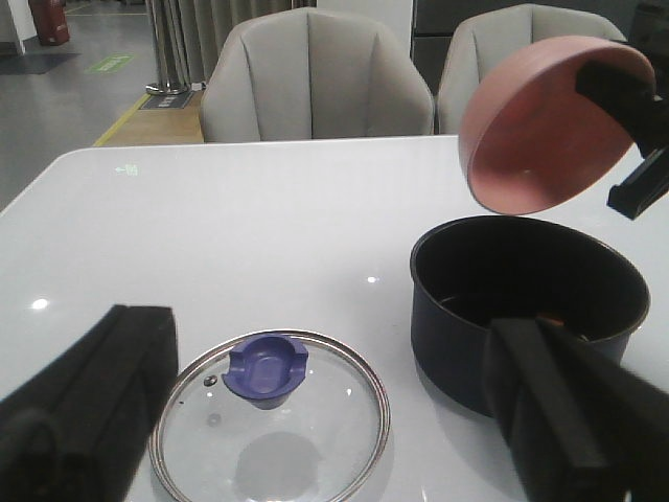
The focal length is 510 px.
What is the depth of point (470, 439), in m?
0.366
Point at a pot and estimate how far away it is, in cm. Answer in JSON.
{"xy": [523, 303], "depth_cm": 48.7}
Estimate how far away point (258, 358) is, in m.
0.368
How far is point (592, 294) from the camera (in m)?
0.431
